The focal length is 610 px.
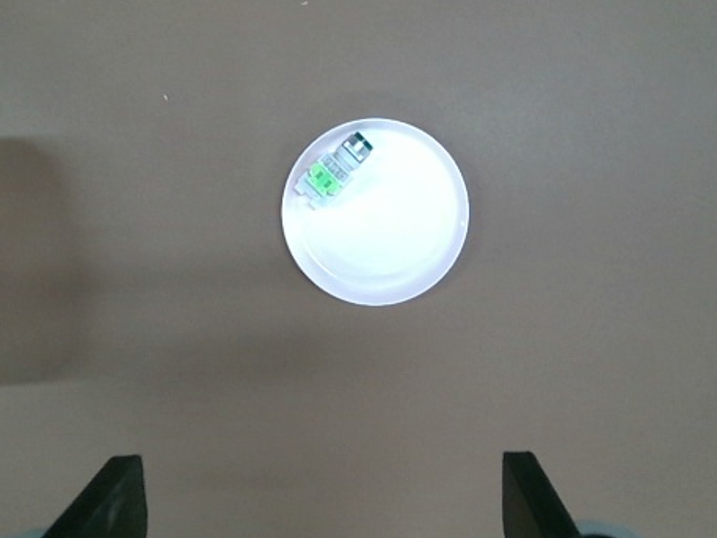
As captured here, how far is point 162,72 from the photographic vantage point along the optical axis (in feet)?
1.97

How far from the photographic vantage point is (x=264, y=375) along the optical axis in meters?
0.64

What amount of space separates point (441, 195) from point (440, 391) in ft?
0.67

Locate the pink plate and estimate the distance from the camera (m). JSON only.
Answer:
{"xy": [394, 242], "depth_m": 0.614}

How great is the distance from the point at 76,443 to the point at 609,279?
0.59 meters

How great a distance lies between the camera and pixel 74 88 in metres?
0.61

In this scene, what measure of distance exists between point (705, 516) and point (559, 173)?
1.313ft

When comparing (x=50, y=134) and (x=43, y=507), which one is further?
(x=43, y=507)

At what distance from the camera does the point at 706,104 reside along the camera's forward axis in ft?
1.93

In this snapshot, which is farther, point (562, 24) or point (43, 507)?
point (43, 507)

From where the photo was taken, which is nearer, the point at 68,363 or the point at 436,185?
the point at 436,185

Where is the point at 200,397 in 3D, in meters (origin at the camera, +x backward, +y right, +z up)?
(-0.648, -0.167, -0.135)

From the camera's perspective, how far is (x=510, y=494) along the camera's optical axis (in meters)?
0.14

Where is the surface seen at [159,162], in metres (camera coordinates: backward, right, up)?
(-0.614, -0.202, 0.109)

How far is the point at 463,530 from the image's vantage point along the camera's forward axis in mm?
660

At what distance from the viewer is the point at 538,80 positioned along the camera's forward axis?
0.59 metres

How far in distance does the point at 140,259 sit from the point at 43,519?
31.3 centimetres

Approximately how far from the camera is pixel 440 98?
1.953ft
